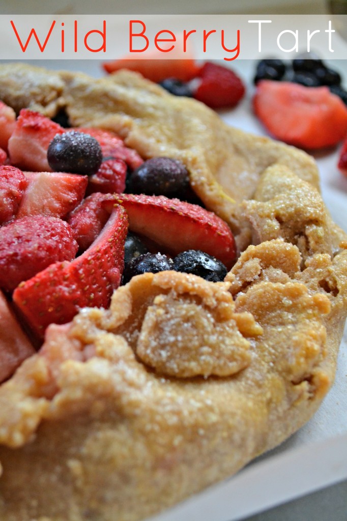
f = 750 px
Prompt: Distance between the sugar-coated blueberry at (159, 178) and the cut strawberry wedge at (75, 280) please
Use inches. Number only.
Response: 1.7

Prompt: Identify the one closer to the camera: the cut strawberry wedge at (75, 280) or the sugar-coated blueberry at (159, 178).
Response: cut strawberry wedge

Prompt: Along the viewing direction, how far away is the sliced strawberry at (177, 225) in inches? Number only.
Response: 7.0

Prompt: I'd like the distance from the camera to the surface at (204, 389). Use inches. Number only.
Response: 5.9

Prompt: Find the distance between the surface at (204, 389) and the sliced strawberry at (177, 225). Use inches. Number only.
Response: 1.7

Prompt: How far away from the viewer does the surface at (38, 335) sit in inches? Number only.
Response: 6.1

